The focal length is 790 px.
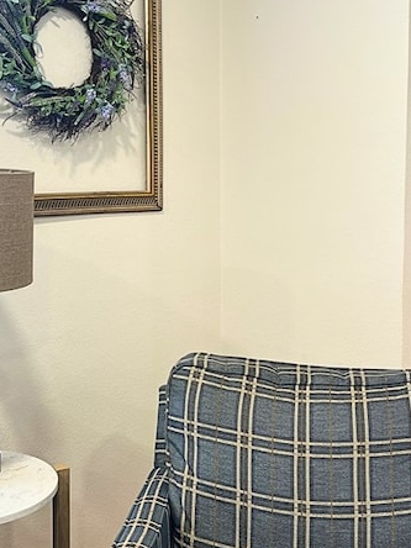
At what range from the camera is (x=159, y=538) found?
5.49 ft

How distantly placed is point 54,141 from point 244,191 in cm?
73

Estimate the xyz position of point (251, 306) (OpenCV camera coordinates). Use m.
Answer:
(0.16, 0.11, 2.78)

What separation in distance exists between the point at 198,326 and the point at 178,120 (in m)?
0.73

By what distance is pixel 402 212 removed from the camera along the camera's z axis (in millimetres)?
2304

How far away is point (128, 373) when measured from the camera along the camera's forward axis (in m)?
2.63

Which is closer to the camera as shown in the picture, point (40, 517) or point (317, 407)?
point (317, 407)

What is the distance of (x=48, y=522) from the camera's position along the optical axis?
2.47 m

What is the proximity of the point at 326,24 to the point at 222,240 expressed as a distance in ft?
2.73

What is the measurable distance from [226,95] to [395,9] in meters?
0.71

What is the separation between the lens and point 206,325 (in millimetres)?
2857

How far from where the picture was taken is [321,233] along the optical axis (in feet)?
8.28

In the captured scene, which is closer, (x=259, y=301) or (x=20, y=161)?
(x=20, y=161)

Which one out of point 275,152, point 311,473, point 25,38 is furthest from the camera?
point 275,152

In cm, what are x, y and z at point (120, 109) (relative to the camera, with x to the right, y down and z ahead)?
(-27, -52, 248)

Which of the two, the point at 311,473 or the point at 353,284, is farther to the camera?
the point at 353,284

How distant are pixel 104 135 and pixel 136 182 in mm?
197

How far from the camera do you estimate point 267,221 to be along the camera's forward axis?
269 centimetres

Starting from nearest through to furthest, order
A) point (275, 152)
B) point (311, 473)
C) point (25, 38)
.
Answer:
point (311, 473) → point (25, 38) → point (275, 152)

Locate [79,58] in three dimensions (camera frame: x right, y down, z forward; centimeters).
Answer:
(-38, -65, 235)

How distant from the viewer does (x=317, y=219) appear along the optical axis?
2.53 m

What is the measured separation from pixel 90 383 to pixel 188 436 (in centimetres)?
77

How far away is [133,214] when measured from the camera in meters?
2.57
